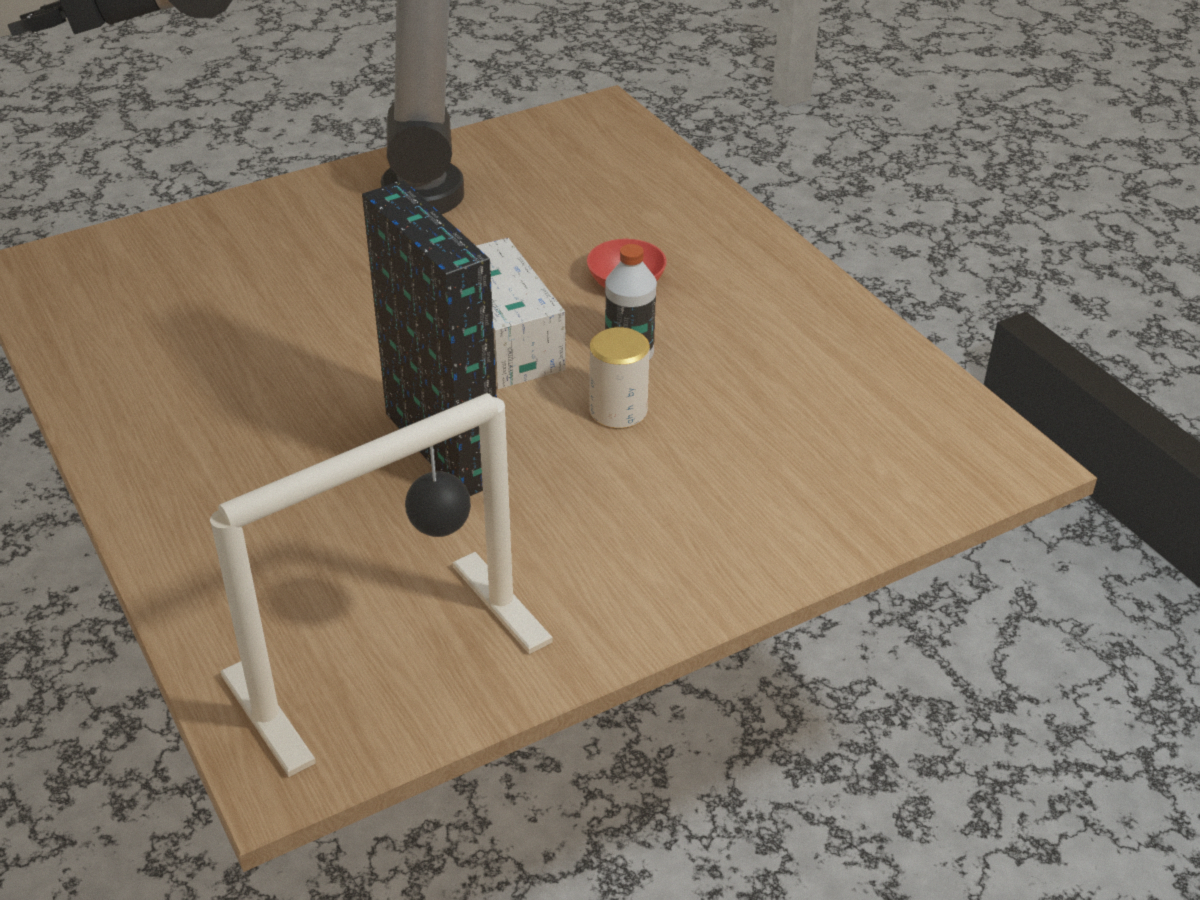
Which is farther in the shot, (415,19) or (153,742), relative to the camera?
(153,742)

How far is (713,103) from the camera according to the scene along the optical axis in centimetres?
452.2

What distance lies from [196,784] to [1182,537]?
192.9cm

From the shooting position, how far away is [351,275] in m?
2.197

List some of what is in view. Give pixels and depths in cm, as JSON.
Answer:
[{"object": "bottle", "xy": [631, 295], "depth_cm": 196.8}, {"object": "can", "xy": [619, 377], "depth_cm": 188.4}]

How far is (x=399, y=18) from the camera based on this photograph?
7.047 ft

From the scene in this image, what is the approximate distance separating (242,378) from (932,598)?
60.88 inches

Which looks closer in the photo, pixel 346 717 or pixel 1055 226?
pixel 346 717

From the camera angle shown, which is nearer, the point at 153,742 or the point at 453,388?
the point at 453,388

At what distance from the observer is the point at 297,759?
153.2 centimetres

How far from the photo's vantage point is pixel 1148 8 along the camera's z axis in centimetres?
503.0

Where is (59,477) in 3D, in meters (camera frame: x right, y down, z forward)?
(-1.149, 0.058, 3.257)

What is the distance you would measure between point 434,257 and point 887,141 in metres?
2.965

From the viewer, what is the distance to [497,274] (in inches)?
79.94

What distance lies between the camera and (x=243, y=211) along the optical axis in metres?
2.324

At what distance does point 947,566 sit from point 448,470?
5.014 feet

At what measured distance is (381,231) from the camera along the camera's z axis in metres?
1.739

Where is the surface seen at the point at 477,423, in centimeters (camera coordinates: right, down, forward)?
(-12.0, -2.6, 150.6)
